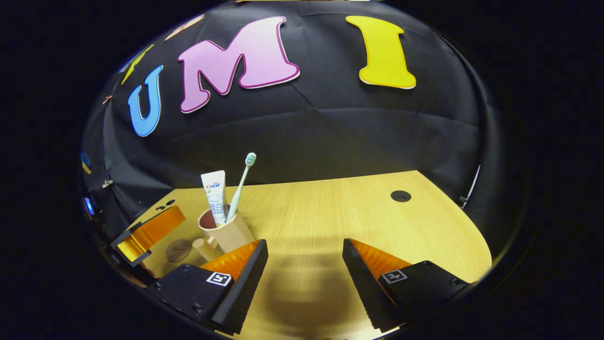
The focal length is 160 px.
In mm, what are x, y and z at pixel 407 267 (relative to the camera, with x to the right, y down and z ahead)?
(69, 70, 63)

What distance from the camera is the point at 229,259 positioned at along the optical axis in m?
0.092

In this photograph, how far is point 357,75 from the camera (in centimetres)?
27.6

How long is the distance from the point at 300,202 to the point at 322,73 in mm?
361

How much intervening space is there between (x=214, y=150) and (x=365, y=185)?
471mm

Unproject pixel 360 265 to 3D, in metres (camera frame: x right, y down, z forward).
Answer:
(0.042, 0.076, 0.086)

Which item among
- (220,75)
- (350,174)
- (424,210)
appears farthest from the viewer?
(350,174)

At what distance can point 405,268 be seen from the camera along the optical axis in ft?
0.202

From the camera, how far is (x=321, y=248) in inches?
8.60

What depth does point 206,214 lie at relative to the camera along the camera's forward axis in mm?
215

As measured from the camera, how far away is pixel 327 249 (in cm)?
21.5

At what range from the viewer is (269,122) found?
1.196 ft

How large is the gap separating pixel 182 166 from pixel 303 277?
0.618 m

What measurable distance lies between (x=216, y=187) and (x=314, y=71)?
1.152ft

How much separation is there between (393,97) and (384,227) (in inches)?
13.86

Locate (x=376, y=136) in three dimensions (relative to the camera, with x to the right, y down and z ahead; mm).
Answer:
(199, -115, 363)

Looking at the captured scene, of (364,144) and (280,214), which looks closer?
(280,214)

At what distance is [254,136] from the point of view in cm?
39.2

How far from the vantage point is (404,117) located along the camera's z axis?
0.318 metres

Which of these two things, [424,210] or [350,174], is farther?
[350,174]

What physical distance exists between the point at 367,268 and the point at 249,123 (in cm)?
41.2

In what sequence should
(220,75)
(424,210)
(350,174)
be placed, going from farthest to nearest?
1. (350,174)
2. (220,75)
3. (424,210)

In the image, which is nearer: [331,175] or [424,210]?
[424,210]
